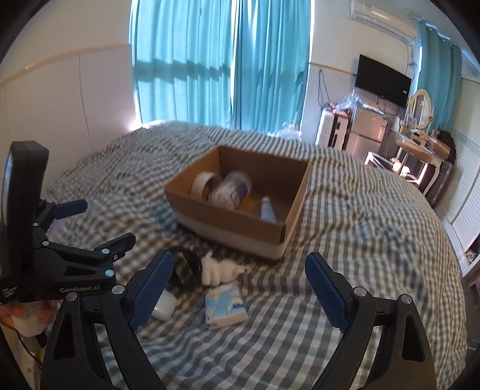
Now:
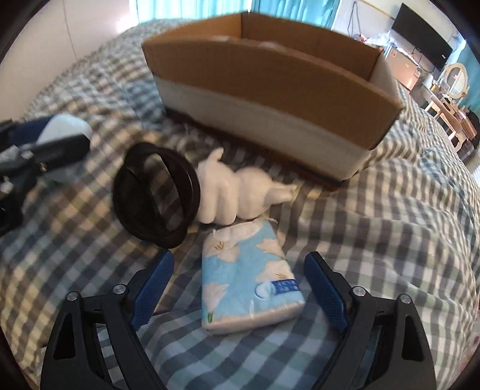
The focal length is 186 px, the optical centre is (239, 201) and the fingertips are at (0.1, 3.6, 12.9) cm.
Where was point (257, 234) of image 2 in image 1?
[229, 289]
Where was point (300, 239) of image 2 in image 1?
[254, 291]
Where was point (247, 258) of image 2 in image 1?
[224, 298]
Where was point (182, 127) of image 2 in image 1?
[189, 236]
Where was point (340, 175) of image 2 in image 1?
[274, 257]
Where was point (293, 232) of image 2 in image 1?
[251, 287]
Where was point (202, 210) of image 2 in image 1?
[204, 279]
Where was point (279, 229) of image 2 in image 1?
[243, 286]
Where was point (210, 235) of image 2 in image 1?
[208, 291]
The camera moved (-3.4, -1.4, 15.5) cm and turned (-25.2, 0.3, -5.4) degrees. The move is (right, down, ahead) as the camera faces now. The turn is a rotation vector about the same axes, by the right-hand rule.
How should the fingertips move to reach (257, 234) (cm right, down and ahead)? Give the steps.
Match in image 1: (229, 289)
Lens distortion: too large to triangulate
Depth: about 11.9 cm
Right of the camera = (x - centre x) * depth / focal length = (257 - 239) * 11.9 / 186 = 1.2 cm
Down from the camera = (y - centre y) * depth / focal length = (234 - 201) * 11.9 / 186 = 2.1 cm
From the fingertips = (right, down, depth) - fingertips = (1.2, 2.1, 11.9) - (0.1, 3.6, 12.9) = (1.1, -1.5, -1.0) cm
Between the fingers? maybe
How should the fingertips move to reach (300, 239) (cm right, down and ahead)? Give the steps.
Match in image 1: (254, 291)
Lens distortion: too large to triangulate
Depth: about 13.6 cm
Right of the camera: about 4.7 cm
Down from the camera: about 2.9 cm
From the fingertips = (right, down, depth) - fingertips = (4.7, 2.9, 13.6) - (0.1, 3.6, 12.9) = (4.6, -0.7, 0.7) cm
Between the fingers? maybe
